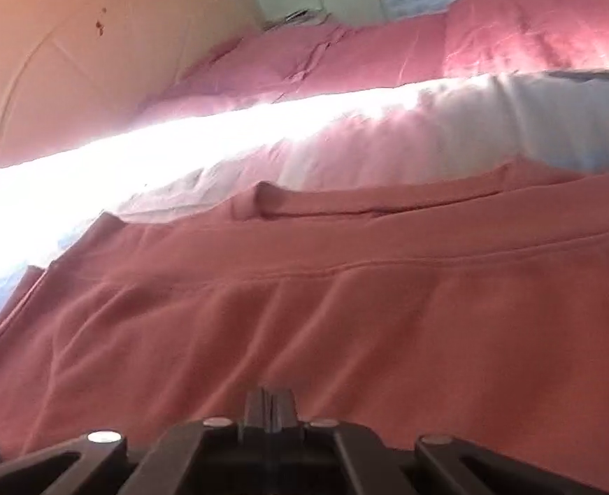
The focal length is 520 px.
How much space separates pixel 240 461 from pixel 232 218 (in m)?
0.263

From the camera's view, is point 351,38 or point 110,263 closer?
point 110,263

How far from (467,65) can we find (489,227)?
96.3 cm

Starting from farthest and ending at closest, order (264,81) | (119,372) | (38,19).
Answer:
(264,81) → (38,19) → (119,372)

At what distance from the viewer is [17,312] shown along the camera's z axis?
12.33 inches

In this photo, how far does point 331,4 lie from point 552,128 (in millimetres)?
2236

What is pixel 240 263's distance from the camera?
0.300m

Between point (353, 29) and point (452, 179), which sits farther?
point (353, 29)

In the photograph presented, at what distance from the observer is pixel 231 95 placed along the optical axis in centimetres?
144.1

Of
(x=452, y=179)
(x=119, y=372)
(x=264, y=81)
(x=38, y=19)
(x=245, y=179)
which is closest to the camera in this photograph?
(x=119, y=372)

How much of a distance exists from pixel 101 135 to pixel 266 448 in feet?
4.746

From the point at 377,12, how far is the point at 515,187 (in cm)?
227.1

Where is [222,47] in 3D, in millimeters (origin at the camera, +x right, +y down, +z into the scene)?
(-318, -803, 1956)

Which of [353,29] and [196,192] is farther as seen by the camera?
[353,29]

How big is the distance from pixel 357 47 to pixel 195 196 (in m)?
1.321

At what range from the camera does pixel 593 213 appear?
0.829 feet

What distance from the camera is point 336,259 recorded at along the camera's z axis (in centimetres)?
28.0

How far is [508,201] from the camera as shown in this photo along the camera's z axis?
0.277 meters

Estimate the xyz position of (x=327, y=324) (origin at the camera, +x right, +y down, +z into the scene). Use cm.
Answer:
(1.1, 3.6, 23.9)

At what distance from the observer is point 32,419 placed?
234 mm

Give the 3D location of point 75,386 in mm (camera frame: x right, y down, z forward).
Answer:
(-118, 71, 244)

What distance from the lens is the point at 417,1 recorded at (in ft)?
7.188

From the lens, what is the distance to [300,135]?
0.453 metres
